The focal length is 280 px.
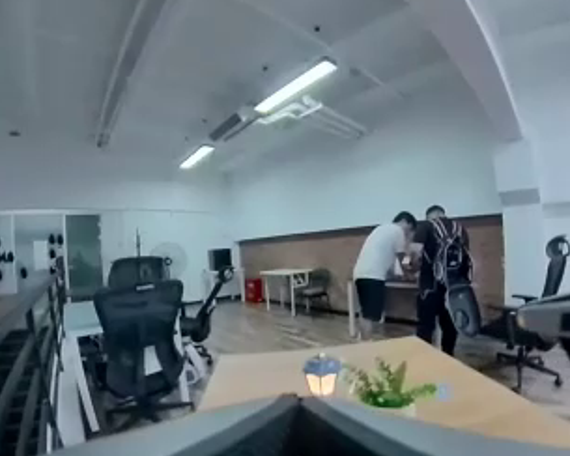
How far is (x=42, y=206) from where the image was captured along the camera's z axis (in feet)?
13.500

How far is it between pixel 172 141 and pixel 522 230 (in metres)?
5.713

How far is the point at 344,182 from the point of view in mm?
4280

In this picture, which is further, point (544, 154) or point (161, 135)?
point (161, 135)

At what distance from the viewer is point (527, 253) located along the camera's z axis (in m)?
2.339

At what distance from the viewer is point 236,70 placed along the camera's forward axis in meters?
3.331

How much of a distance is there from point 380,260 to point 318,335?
141.7 centimetres

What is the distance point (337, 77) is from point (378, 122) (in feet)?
3.003

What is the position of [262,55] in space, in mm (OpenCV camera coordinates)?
(-277, -2022, 3068)

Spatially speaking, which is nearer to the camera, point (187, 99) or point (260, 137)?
point (187, 99)

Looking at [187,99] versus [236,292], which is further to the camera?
[236,292]

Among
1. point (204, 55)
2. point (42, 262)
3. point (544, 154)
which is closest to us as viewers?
point (544, 154)

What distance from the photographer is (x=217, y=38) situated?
8.928 ft

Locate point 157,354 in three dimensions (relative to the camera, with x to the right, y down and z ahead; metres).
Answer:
(-0.744, 0.715, 1.466)

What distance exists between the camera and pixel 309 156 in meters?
4.807

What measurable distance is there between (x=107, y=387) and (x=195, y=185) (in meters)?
4.837

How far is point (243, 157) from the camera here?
609.0 cm

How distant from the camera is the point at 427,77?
311.4 centimetres

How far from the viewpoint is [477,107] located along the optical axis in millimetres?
2834

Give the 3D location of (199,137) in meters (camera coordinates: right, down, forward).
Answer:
(-1.625, -1.725, 5.189)

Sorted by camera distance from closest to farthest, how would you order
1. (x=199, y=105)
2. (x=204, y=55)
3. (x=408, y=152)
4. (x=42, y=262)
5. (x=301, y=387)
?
(x=301, y=387) < (x=204, y=55) < (x=408, y=152) < (x=199, y=105) < (x=42, y=262)

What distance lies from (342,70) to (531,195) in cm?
252.8

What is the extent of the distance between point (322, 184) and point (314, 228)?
76.1 cm
